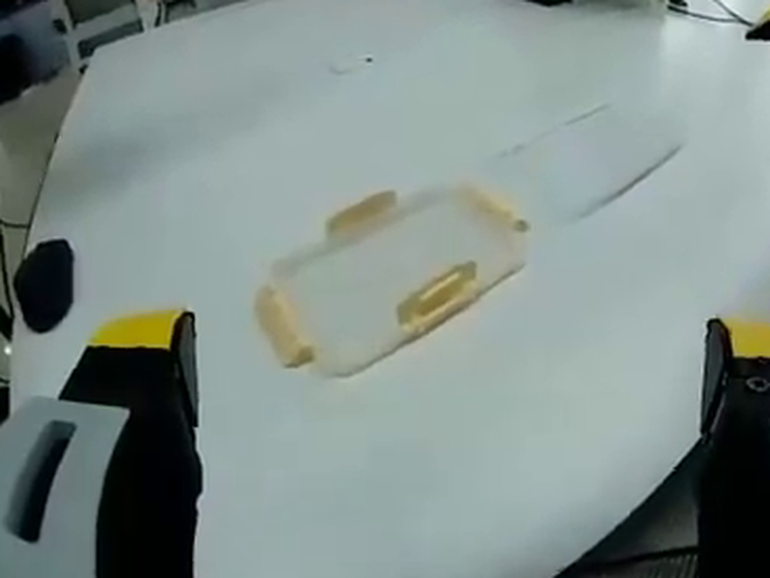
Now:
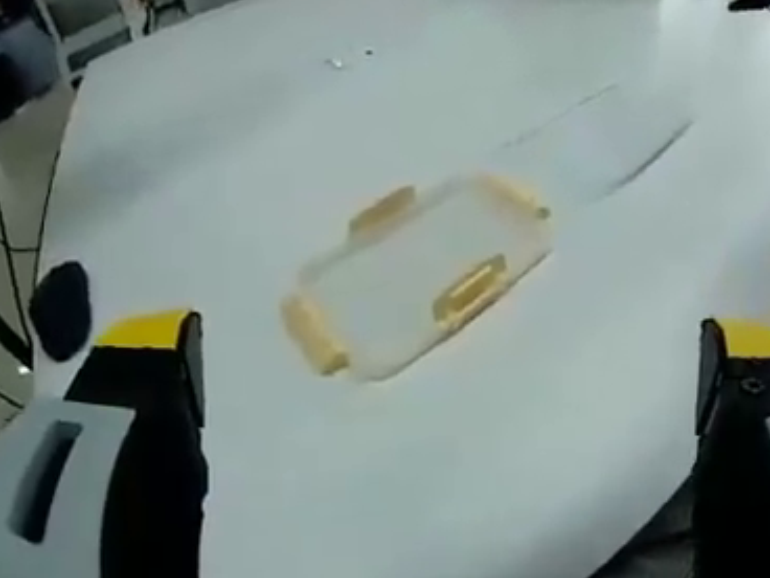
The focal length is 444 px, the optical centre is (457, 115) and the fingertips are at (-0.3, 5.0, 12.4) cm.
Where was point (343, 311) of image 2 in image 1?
[315, 307]
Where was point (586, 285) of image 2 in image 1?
[557, 300]
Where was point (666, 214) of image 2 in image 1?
[648, 235]
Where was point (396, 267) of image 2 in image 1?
[370, 268]
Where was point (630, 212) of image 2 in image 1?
[612, 231]
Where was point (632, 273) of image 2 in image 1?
[607, 291]
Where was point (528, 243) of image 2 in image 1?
[502, 254]
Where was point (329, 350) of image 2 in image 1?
[295, 344]
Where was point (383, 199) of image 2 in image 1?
[363, 201]
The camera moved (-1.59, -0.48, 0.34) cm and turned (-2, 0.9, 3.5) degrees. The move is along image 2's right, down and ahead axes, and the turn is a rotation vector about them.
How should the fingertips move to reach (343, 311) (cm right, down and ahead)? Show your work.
In image 1: (315, 307)
Lens distortion: too large to triangulate
Depth ≈ 27.0 cm
Right of the camera ≈ -7.7 cm
Down from the camera ≈ 13.1 cm
From the fingertips = (right, down, depth) - fingertips = (-7.7, 13.1, 27.0) - (-0.3, 5.0, 12.4) = (-7.4, 8.1, 14.6) cm
Between the fingers? no
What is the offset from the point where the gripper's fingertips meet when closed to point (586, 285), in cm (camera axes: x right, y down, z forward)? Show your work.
In image 1: (557, 300)
Lens distortion: significant, but it mostly cancels in the depth
Corrected for the turn = (557, 300) rotated by (2, -0.9, -3.5) degrees = (559, 275)
Shift in x = 559 - 586 = -27 px
Pixels from centre = 559 - 457 = 102 px
Depth = (focal length · move right - pixels from centre · move ahead) / shift = (444 · (-1.59) - 102 · 0.34) / (-27) = (-705.96 - 34.68) / (-27) = -740.64 / (-27) = 27.4 cm
Right of the camera ≈ 8.7 cm
Down from the camera ≈ 11.4 cm
From the fingertips = (right, down, depth) - fingertips = (8.7, 11.4, 27.4) - (-0.3, 5.0, 12.4) = (9.0, 6.4, 15.0) cm
Between the fingers? no
